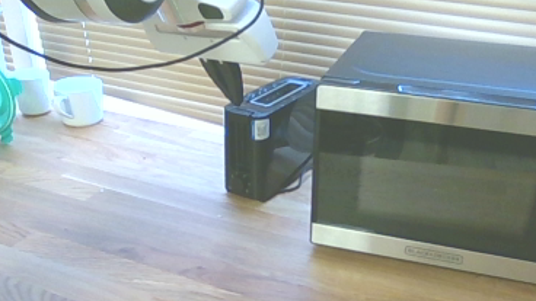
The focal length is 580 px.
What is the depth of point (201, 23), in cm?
71.7
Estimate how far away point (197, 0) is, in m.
0.669
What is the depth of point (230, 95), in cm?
84.1
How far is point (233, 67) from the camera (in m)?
0.796
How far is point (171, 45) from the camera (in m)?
0.794
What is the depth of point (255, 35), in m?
0.693
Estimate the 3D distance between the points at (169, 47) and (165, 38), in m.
0.015
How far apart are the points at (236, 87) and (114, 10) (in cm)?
26.2
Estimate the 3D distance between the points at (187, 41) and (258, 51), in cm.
11.5
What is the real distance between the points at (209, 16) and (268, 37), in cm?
7.7
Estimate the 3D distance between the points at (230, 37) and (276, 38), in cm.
5.6
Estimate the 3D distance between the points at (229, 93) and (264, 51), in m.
0.141
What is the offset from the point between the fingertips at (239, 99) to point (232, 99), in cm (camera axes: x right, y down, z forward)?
-1.0, 0.2, -1.0
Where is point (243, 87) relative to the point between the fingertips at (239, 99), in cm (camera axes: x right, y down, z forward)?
0.8, -1.4, -1.7
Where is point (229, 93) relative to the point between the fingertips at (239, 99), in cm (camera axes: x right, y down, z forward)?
-1.3, -0.5, -2.0
